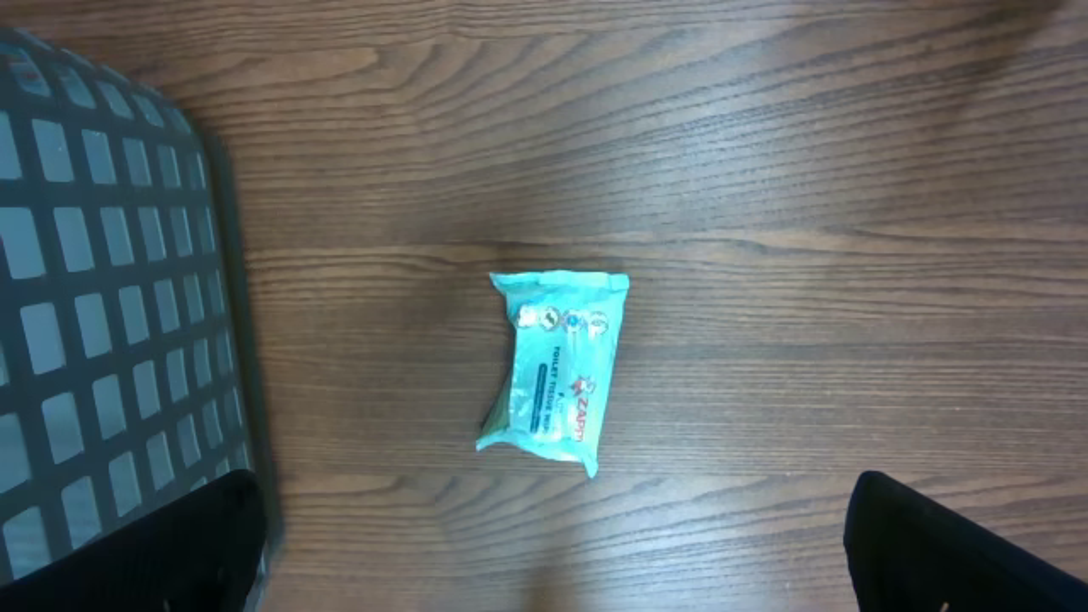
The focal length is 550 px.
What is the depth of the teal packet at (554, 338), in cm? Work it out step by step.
Real size ≈ 11.9 cm
Opposite edges: (544, 457), (561, 271)
Apparent size = √((561 − 544)² + (457 − 271)²) = 187 px
Distance = focal length × real size ÷ apparent size = 550 × 11.9 ÷ 187 = 35.0 cm
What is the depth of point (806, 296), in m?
0.343
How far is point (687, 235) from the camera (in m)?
0.342
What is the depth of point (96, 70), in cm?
26.0
